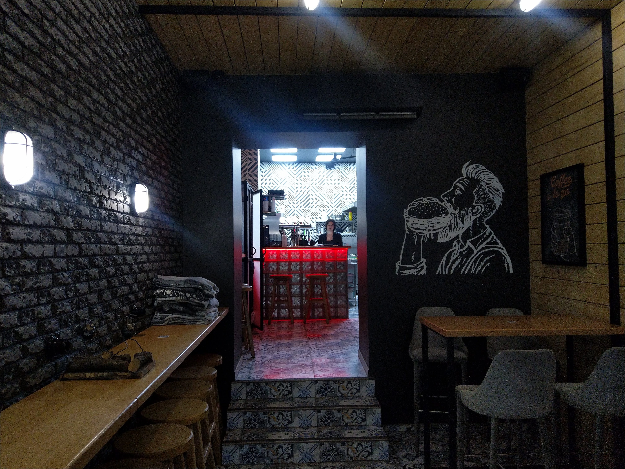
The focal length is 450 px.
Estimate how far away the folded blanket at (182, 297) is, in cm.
318.8
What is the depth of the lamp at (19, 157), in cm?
147.1
